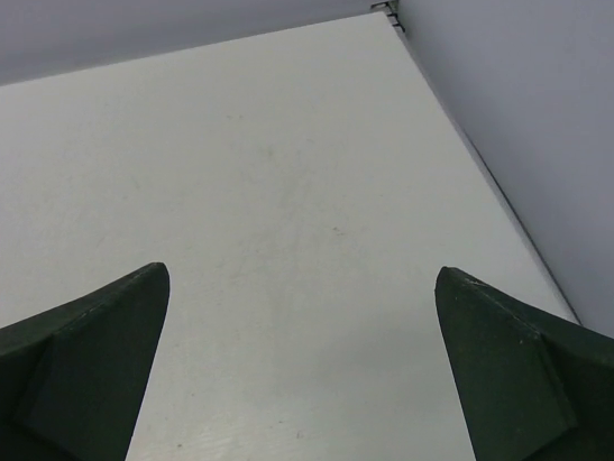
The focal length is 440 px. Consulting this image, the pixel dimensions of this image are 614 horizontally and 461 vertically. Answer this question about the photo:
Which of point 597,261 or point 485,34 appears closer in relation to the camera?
point 597,261

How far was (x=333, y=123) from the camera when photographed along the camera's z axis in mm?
567

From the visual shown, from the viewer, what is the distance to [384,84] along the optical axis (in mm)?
602

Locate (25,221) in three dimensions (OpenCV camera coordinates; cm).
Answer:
(-32.6, -1.0, 50.7)

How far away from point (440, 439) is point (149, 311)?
1.051 feet

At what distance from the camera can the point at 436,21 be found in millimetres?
613

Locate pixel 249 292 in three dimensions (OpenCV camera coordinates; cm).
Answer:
(-5.7, 6.2, 44.7)

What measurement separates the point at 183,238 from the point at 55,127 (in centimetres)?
27.1

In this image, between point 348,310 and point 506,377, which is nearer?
point 506,377

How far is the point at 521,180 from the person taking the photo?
1.622ft

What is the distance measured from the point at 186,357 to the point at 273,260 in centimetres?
12.6

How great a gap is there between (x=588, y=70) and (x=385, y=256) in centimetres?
24.4

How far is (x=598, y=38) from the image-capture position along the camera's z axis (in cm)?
34.4

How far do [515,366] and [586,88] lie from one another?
14.57 inches

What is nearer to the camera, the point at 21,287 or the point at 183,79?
the point at 21,287

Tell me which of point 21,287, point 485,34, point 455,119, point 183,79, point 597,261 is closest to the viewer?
point 597,261

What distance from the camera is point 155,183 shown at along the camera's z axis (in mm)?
528

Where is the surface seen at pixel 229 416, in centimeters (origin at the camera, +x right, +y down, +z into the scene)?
(-6.7, 16.2, 38.6)

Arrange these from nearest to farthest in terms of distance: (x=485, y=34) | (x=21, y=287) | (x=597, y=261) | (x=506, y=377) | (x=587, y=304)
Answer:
(x=506, y=377) < (x=597, y=261) < (x=587, y=304) < (x=21, y=287) < (x=485, y=34)

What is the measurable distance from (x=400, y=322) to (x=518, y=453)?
1.103 feet

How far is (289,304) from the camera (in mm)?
438

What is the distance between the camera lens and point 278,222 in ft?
1.607

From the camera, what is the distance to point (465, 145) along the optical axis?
1.763 feet
